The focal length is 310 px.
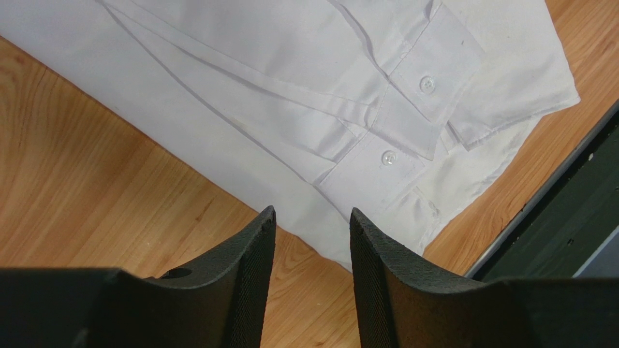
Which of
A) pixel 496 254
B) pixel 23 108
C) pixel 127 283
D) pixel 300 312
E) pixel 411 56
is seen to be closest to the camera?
pixel 127 283

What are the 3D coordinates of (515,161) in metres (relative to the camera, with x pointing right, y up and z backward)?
(0.191, 0.014, -0.295)

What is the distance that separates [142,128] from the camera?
191mm

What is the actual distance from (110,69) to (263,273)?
0.152m

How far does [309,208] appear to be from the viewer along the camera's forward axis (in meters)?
0.243

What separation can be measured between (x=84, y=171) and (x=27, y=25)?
0.264ft

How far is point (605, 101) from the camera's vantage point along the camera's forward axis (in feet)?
1.007

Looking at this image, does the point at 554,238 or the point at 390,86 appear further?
the point at 554,238

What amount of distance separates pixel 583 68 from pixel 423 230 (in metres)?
0.208

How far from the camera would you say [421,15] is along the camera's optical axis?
0.730 feet

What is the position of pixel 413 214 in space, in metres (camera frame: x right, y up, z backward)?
(0.088, -0.033, -0.277)

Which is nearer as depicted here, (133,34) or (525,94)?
(133,34)

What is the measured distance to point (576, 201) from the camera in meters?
0.337

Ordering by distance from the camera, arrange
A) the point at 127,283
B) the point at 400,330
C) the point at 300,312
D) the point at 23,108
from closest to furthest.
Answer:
1. the point at 127,283
2. the point at 400,330
3. the point at 23,108
4. the point at 300,312

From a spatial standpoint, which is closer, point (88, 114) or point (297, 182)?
point (88, 114)

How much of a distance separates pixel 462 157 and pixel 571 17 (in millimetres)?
148

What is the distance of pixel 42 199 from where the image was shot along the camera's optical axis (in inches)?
7.34

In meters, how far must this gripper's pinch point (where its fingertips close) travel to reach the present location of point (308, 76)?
0.107

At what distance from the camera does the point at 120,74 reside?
179mm

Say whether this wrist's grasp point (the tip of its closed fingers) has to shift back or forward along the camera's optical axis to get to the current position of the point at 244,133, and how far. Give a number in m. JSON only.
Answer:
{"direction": "forward", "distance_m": 0.062}

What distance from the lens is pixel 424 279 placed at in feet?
0.236

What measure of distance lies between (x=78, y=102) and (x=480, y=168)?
1.009ft

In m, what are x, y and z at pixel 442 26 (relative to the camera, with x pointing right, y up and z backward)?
(0.095, 0.111, -0.230)

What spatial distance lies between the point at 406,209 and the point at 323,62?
0.142 m

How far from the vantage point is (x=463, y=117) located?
0.261m

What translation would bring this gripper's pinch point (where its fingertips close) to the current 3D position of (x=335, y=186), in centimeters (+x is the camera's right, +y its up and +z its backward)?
(1.7, 1.2, -9.5)

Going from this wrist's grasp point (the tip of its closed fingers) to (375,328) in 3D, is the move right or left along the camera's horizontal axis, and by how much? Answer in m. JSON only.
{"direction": "right", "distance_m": 0.018}
